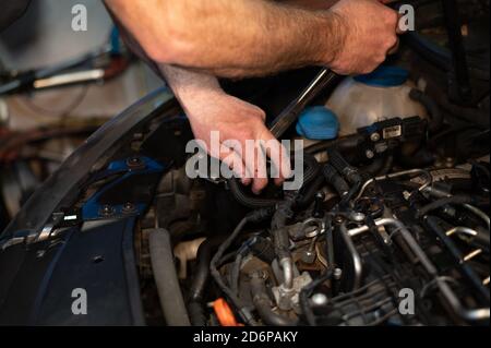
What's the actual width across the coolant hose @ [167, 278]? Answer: 0.028 m.
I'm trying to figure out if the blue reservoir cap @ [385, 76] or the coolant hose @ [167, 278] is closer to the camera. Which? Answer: The coolant hose.
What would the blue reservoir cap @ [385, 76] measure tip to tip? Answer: 0.086 m.
